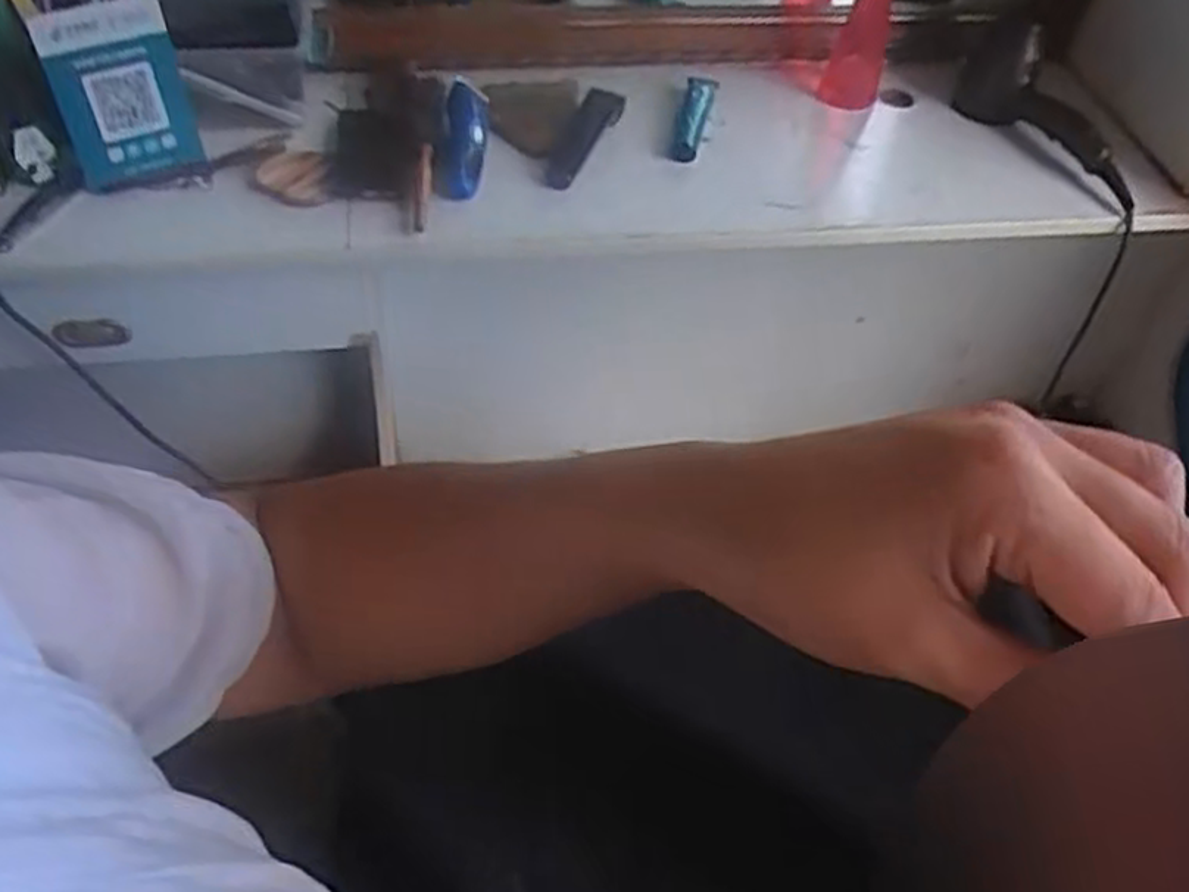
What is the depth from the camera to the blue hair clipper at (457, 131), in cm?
108.8
